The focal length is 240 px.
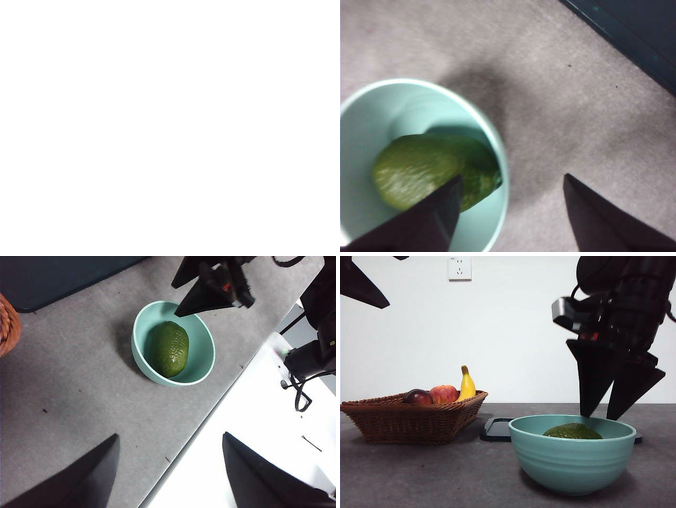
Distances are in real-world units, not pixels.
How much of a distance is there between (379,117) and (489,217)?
9.7cm

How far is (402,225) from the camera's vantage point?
77 millimetres

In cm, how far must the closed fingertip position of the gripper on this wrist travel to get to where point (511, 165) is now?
5.9

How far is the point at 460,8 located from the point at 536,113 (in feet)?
0.315

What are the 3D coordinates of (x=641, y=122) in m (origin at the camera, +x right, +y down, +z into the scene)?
(0.087, -0.001, 0.161)

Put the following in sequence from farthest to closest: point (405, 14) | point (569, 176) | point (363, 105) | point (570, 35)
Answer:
point (405, 14), point (570, 35), point (363, 105), point (569, 176)

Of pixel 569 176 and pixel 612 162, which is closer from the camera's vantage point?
pixel 569 176

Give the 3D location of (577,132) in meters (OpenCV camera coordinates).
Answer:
(0.047, 0.006, 0.170)

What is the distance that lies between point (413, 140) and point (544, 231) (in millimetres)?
118

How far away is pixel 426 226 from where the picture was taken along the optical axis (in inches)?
3.21

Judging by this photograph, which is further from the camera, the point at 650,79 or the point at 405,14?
the point at 405,14

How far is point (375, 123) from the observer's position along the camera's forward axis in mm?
159

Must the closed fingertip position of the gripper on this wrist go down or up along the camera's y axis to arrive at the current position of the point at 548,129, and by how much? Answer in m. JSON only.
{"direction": "up", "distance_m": 0.027}

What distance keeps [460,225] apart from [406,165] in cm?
6.0

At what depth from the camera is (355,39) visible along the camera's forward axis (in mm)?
195

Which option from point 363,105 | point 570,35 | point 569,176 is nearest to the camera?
point 569,176

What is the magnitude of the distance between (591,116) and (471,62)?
9.6 cm

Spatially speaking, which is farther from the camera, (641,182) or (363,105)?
(641,182)

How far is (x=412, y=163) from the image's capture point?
14.0 centimetres

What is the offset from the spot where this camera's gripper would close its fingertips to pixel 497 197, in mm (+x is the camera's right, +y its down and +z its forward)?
(-10, 17, 30)

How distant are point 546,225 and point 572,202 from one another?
0.089 m

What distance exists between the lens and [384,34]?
19.0cm

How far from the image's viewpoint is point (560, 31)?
0.164m

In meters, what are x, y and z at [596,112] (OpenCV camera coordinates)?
(0.059, -0.008, 0.165)

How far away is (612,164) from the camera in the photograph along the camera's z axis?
0.549 feet

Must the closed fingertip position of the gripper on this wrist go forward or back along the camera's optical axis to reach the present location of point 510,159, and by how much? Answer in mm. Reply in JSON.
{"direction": "forward", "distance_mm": 59}

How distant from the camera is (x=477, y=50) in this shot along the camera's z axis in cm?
17.7
